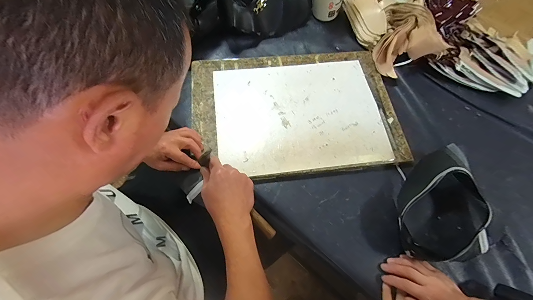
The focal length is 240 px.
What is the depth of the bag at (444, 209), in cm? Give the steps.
Edges: (450, 143), (450, 261)
Real size ≈ 22.5 cm
Size in pixels = 261 − 143 = 118 px
Distance = focal length × real size / size in pixels = 240 × 22.5 / 118 = 45.8 cm
